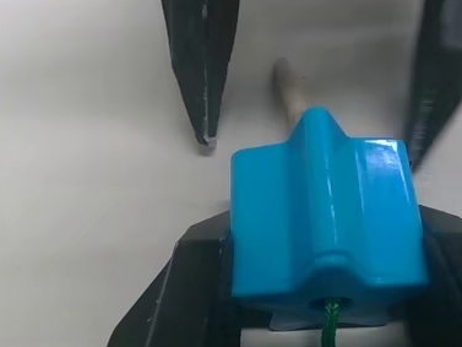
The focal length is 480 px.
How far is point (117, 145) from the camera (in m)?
0.117
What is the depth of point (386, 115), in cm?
11.6
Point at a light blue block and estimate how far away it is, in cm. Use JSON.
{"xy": [325, 222], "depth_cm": 7.0}
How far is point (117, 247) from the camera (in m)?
0.102
